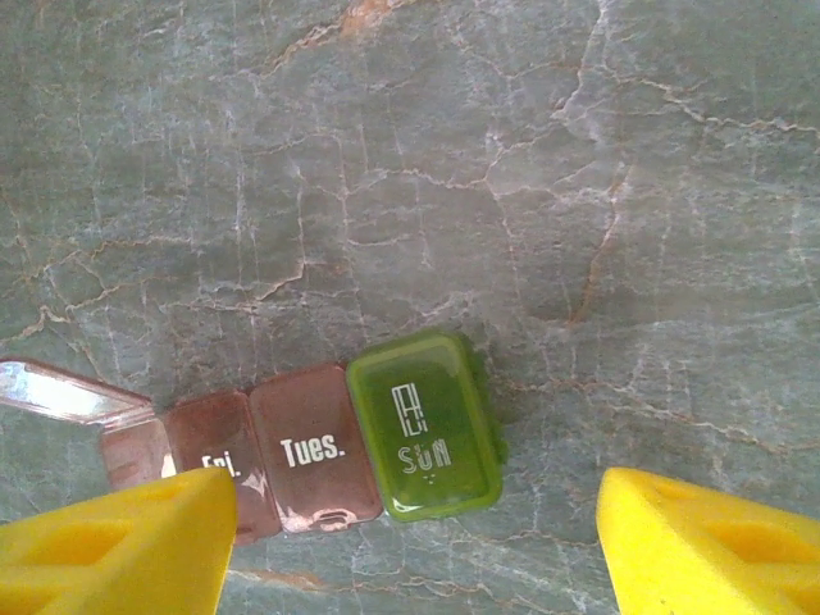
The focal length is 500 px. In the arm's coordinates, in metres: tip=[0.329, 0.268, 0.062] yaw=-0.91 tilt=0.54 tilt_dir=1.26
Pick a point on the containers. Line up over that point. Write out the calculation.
Containers: at (320, 450)
Spot straight below the gripper: (445, 459)
Offset right in the image ≈ -0.031 m
Offset up in the image ≈ -0.001 m
Image right, in the arm's axes = (cos(yaw), sin(yaw)) = (cos(-0.91), sin(-0.91)) = (0.614, -0.790)
Image up, in the arm's axes = (-sin(yaw), cos(yaw)) = (0.790, 0.614)
Move = offset right · image right + offset up · image up = -0.031 · (0.614, -0.790) + (-0.001) · (0.790, 0.614) = (-0.020, 0.024) m
New position = tip + move = (0.329, 0.268) + (-0.020, 0.024) = (0.309, 0.292) m
Length of the move = √((-0.020)² + 0.024²) = 0.031 m
Lined up already (within 0.02 m)? 0.031 ≥ 0.02, so no
